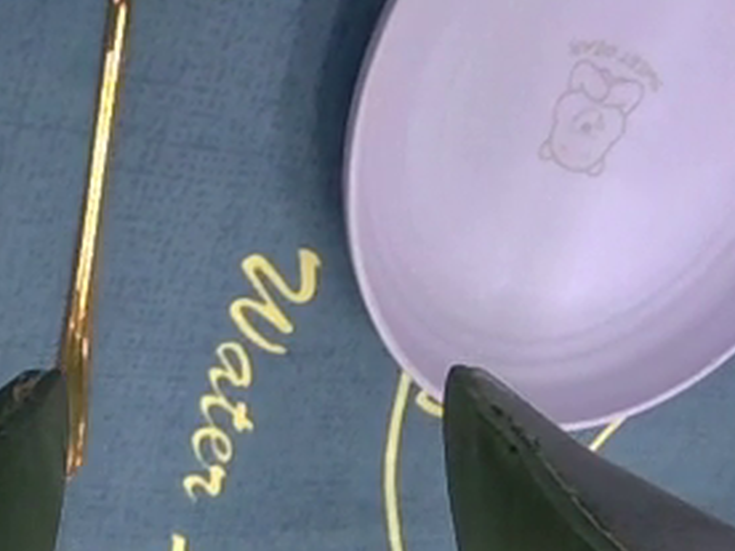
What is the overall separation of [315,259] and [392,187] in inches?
1.22

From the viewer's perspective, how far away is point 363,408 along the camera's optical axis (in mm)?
345

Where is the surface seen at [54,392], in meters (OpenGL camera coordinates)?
(-0.042, -0.016, -0.138)

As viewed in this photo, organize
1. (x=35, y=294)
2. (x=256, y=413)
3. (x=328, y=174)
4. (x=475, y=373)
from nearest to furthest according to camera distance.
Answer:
(x=475, y=373) < (x=35, y=294) < (x=328, y=174) < (x=256, y=413)

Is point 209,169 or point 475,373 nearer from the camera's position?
point 475,373

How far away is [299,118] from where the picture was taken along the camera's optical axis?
0.941 feet

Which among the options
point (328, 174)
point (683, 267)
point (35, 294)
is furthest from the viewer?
point (683, 267)

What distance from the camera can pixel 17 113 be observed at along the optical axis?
248 millimetres

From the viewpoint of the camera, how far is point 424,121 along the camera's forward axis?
304 millimetres

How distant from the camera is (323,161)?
296mm

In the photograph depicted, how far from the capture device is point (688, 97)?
349mm

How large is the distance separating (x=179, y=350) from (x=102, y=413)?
29 millimetres

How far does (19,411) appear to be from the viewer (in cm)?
11.9

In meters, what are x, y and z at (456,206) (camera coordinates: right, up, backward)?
(0.026, 0.021, -0.323)

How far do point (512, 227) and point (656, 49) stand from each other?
0.232 ft

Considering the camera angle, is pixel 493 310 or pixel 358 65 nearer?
pixel 358 65

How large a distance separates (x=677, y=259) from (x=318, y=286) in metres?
0.138

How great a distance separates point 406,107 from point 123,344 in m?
0.105

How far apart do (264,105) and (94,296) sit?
0.230ft

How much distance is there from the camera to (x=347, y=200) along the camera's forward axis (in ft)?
0.902

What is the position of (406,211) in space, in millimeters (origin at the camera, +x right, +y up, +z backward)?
(11, 19, -313)

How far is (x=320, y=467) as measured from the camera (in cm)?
34.6

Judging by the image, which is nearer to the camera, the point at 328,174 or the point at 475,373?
the point at 475,373
